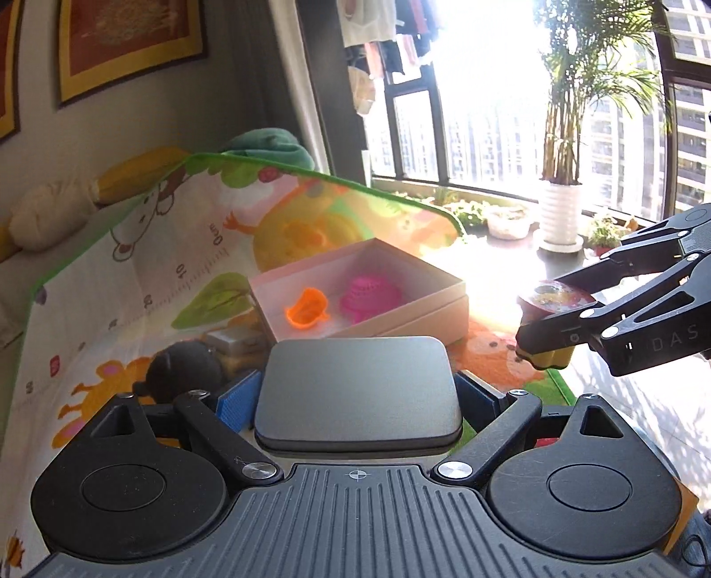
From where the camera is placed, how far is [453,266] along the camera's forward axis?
48.8 cm

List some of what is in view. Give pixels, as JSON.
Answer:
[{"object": "flat grey tin", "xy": [358, 391]}]

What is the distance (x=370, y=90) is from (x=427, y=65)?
4.391ft

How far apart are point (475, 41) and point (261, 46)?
6.295 ft

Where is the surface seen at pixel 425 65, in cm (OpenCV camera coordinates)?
(60.2, -196.8, 233.6)

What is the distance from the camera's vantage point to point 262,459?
64 mm

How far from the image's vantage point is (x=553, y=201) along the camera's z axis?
1550 millimetres

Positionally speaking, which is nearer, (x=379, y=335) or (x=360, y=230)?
(x=379, y=335)

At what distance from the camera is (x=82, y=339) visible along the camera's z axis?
554 millimetres

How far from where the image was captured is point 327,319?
426mm

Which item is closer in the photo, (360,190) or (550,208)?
(360,190)

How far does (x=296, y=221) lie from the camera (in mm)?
578

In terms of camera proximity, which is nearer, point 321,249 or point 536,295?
point 536,295

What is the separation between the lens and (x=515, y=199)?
7.403 feet

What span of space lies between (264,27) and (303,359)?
104.9cm

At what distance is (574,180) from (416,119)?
6.082ft

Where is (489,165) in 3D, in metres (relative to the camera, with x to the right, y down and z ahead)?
(1.121, -1.074, 2.481)

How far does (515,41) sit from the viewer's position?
156.5 centimetres
